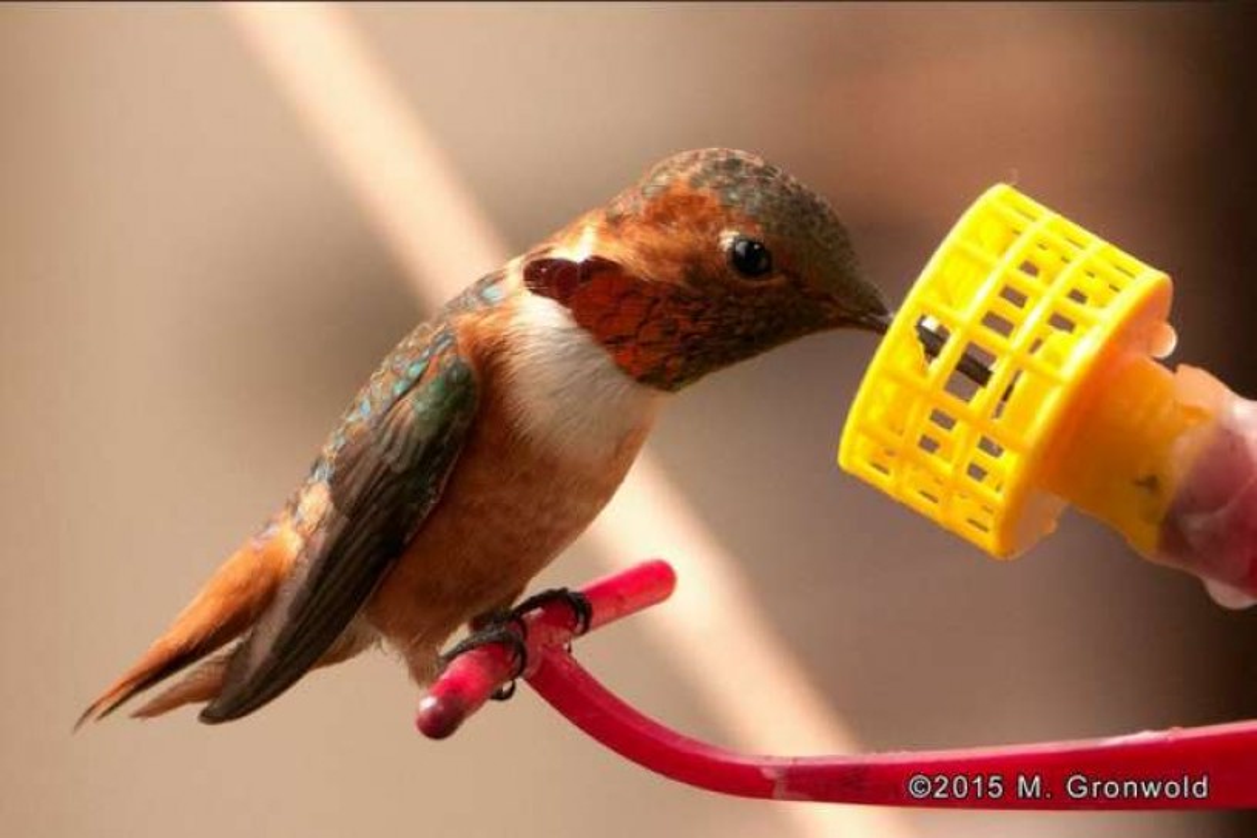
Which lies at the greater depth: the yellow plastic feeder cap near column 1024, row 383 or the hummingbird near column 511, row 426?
the hummingbird

